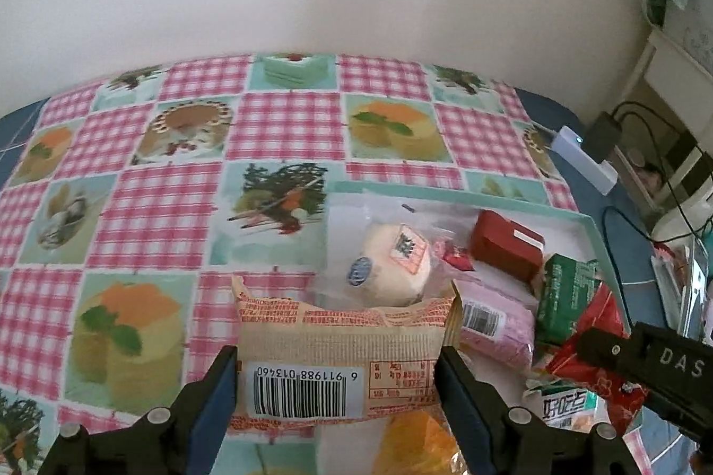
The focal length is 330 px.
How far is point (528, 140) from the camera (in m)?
0.373
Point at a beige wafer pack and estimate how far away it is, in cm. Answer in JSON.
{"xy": [311, 365], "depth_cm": 10.1}
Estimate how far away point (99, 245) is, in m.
0.246
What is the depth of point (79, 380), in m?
0.186
